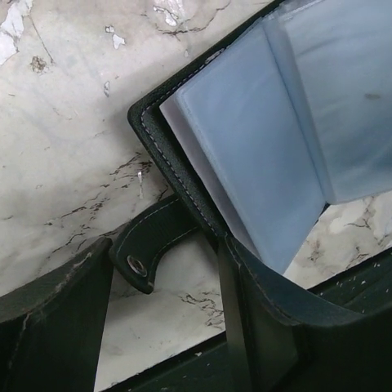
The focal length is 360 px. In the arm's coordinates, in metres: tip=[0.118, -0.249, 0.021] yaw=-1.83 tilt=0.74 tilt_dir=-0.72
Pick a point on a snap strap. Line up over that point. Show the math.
Snap strap: at (150, 245)
Spot straight below the gripper: (164, 242)
Offset right in the picture ≈ -0.007 m
Offset up in the picture ≈ 0.000 m
Picture right, in the arm's axes = (cos(yaw), sin(yaw)) = (cos(-1.83), sin(-1.83)) = (-0.256, -0.967)
Picture up, in the arm's axes = (-sin(yaw), cos(yaw)) = (0.967, -0.256)
Move = offset right × picture right + offset up × picture up = -0.007 × (-0.256, -0.967) + 0.000 × (0.967, -0.256) = (0.002, 0.007) m
Goal = tip + move = (0.118, -0.249) + (0.002, 0.007) = (0.120, -0.242) m
Length of the move = √(0.002² + 0.007²) = 0.007 m
Lined up before moving (within 0.02 m)? 0.007 < 0.02, so yes
